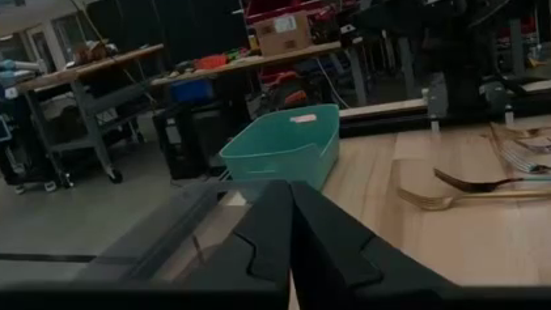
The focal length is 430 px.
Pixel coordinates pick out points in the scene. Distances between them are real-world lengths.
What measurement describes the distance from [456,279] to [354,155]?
33.8 centimetres

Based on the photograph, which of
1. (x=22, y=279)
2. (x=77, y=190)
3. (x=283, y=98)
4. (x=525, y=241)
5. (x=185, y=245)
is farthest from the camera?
(x=77, y=190)

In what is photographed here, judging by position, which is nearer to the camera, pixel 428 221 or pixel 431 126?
pixel 428 221

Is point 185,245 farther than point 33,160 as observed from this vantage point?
No

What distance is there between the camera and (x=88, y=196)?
11.257 feet

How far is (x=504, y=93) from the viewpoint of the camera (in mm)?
674

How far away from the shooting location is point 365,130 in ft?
2.508

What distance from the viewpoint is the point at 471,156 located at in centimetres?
58.5

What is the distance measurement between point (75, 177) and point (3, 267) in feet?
4.980

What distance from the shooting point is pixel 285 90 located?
290.4 cm

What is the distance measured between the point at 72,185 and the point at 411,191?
12.778 ft

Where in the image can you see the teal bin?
(282, 148)

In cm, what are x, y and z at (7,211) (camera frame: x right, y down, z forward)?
(-231.9, 48.6, 356.6)

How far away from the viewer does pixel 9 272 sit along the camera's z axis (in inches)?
97.88

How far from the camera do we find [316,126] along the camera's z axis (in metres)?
0.689

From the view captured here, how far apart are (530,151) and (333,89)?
8.293 feet

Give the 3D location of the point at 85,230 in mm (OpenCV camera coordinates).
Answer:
(-1270, 506, 2801)

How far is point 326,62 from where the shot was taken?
3301mm
